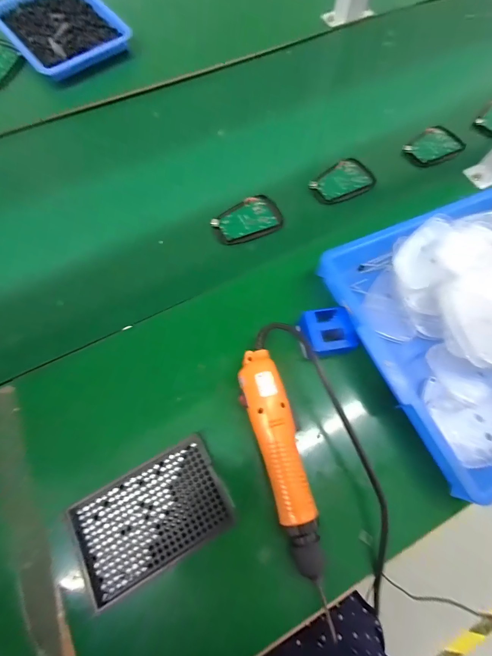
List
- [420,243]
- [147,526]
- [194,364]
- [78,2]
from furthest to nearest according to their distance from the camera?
[78,2] → [194,364] → [420,243] → [147,526]

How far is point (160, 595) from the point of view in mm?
332

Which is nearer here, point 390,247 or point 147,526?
point 147,526

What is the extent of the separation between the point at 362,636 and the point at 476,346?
1.266 feet

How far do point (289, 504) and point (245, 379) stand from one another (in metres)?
0.121

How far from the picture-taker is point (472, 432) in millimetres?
307

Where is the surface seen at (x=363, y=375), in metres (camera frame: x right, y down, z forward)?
(0.137, 0.056, 0.355)

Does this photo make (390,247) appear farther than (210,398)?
No

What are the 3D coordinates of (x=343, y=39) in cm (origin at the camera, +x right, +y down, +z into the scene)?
(19.7, -58.1, 61.1)

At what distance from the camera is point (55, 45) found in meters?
0.535

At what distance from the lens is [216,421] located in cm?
49.3

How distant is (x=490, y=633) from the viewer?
820 mm

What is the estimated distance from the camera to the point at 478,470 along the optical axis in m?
0.281

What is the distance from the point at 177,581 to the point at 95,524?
0.449ft

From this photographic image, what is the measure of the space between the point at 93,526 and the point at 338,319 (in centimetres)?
32.0

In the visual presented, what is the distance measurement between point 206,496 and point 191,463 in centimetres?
3.3

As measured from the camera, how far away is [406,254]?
0.367 m

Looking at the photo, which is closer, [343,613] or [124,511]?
[124,511]

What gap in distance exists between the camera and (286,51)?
56.7 centimetres

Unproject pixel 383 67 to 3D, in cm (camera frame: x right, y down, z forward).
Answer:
(26.0, -49.2, 57.2)

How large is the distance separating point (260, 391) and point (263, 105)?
1.748 ft

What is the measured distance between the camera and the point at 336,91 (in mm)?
565

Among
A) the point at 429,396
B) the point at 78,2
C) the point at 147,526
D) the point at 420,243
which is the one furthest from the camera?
the point at 78,2
